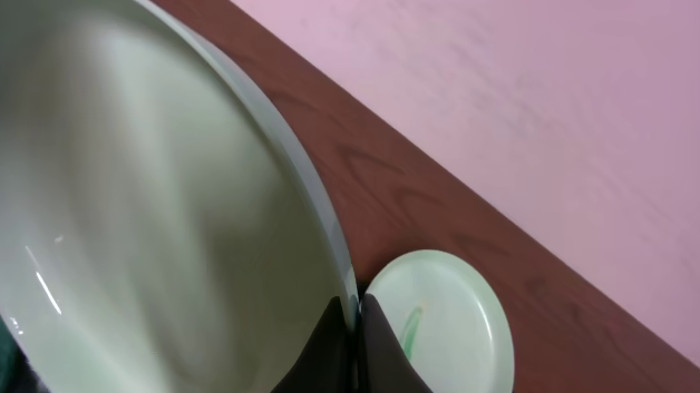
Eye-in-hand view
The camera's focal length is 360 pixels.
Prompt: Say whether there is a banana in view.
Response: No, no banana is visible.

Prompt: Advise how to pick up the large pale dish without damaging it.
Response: Grip it gently but firmly by the rim and keep it level while lifting.

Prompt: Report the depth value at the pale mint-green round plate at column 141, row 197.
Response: around 5.0 inches

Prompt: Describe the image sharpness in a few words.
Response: Somewhat soft and slightly blurry.

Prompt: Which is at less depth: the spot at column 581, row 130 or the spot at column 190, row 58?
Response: the spot at column 190, row 58

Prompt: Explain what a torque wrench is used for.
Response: It tightens bolts or nuts to a specific, controlled torque.

